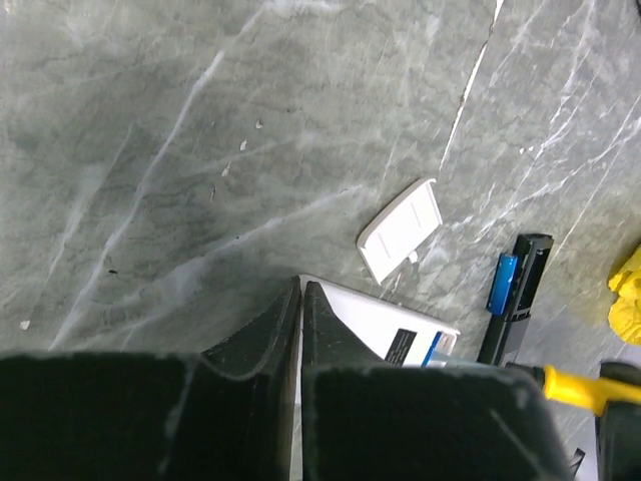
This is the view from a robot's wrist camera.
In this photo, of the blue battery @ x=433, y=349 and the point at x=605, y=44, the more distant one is the point at x=605, y=44.
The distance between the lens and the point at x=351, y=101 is 15.2 cm.
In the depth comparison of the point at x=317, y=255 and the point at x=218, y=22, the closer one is the point at x=218, y=22.
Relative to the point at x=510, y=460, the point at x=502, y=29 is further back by 15.9 cm.
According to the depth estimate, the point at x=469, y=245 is 23.5 cm from the camera.
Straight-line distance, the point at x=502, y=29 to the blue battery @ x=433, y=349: 16.5 cm.
